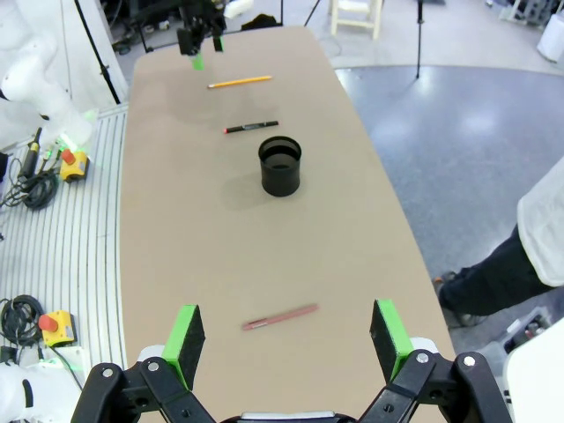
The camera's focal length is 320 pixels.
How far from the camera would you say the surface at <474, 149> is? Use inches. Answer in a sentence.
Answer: The surface at <474, 149> is at a depth of 76.7 inches.
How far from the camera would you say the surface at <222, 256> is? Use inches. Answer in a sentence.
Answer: The surface at <222, 256> is at a depth of 23.9 inches.
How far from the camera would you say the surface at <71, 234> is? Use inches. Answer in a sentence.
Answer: The surface at <71, 234> is at a depth of 30.6 inches.
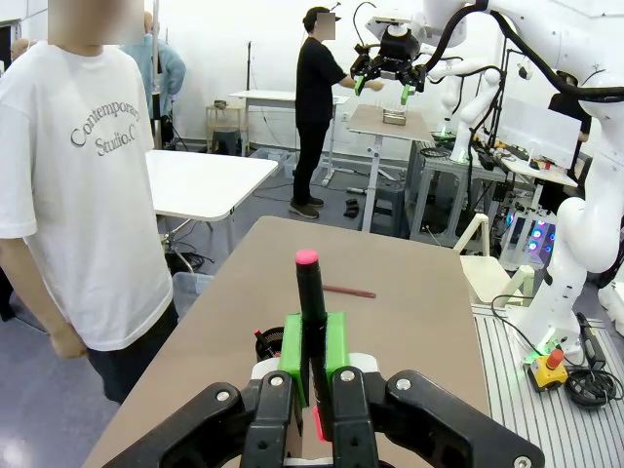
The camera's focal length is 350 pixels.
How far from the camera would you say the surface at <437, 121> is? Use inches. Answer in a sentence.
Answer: The surface at <437, 121> is at a depth of 152.3 inches.
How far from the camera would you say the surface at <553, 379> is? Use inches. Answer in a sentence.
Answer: The surface at <553, 379> is at a depth of 26.2 inches.
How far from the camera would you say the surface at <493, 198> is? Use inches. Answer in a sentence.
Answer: The surface at <493, 198> is at a depth of 95.6 inches.
